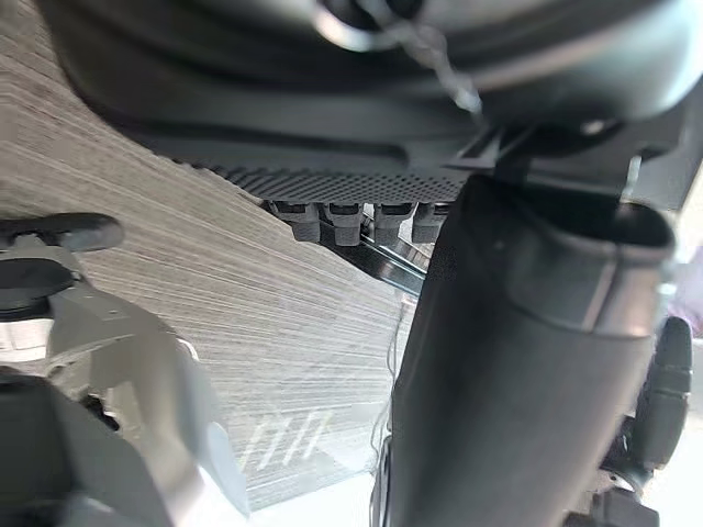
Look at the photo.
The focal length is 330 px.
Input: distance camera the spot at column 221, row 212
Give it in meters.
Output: That's 0.777m.
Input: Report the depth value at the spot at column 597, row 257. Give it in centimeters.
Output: Approximately 4.2cm.
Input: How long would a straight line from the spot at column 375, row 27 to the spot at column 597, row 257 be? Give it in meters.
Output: Roughly 0.040m.
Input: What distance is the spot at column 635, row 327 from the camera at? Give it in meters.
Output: Depth: 0.044m.
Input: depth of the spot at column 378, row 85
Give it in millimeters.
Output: 43mm from the camera.
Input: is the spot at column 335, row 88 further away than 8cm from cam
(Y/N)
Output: N
